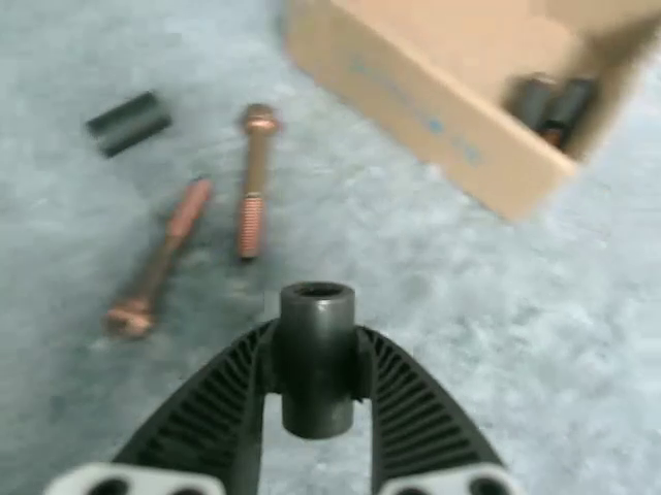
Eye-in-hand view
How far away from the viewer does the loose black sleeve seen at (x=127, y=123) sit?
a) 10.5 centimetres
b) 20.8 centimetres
b) 20.8 centimetres
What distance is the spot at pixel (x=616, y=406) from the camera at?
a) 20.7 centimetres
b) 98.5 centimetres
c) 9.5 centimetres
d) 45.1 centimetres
a) 20.7 centimetres
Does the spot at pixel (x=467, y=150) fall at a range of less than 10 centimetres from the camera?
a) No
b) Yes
a) No
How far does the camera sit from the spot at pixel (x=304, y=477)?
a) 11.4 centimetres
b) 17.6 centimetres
b) 17.6 centimetres
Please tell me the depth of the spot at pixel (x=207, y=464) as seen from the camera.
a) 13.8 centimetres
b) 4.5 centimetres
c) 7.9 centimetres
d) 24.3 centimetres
c) 7.9 centimetres
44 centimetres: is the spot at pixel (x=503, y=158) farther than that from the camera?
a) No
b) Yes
a) No
